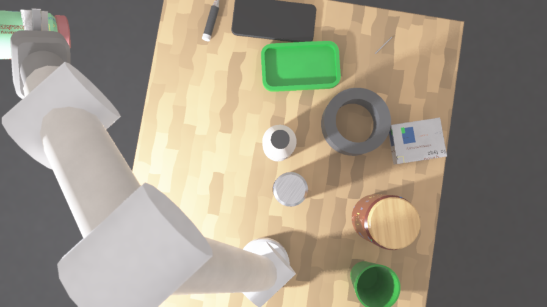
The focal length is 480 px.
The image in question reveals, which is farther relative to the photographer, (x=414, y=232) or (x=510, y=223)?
(x=510, y=223)

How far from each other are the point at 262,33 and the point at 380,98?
0.804 ft

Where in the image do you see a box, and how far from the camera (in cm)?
(417,141), 85.1 cm

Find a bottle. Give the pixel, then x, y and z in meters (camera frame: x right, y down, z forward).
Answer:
(279, 142), at (0.009, -0.017, 0.754)

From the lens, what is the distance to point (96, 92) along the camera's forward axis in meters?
0.45

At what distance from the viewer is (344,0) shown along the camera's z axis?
5.494 ft

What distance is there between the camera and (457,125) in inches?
64.85

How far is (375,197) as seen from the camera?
77.7cm

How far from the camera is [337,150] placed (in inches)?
33.88

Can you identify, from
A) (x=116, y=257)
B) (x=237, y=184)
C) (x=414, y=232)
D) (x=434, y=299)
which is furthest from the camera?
(x=434, y=299)

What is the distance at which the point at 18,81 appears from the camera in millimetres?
533

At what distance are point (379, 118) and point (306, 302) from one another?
0.35 m

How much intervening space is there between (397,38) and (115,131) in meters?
1.07

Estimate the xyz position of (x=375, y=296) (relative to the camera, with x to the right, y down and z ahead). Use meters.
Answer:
(0.170, 0.239, 0.809)

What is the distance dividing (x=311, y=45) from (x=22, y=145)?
0.58 meters

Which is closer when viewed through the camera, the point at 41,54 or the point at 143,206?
the point at 143,206

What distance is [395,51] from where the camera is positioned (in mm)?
891

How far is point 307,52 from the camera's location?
0.89 m

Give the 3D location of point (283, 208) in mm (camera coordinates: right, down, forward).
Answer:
(18, 99, 868)

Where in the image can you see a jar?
(386, 221)
